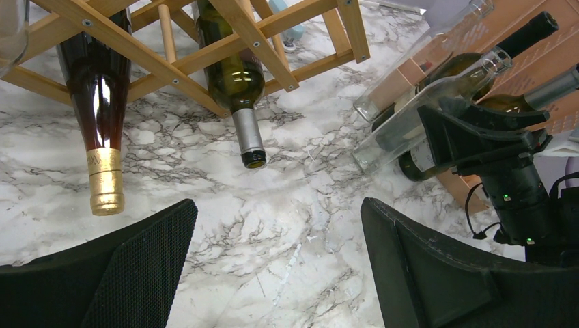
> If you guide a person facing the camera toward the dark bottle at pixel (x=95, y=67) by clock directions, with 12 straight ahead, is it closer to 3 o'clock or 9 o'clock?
3 o'clock
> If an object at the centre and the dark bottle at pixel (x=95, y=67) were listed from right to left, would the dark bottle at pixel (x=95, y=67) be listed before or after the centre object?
after
